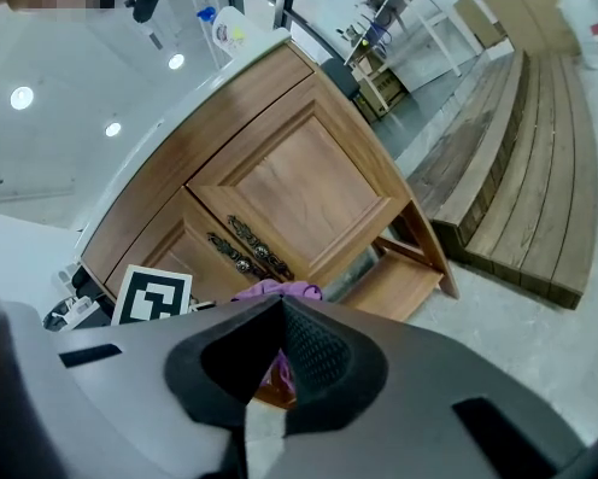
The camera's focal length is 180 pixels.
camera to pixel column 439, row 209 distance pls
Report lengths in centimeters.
48.1 cm.
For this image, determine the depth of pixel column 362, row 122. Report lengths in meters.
0.253 m.
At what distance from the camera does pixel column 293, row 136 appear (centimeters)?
24.9 cm.
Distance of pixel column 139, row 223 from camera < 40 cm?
Yes.
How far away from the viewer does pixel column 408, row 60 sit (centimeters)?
122.6 cm.
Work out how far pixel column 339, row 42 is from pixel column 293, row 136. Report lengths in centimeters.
343.3 cm.
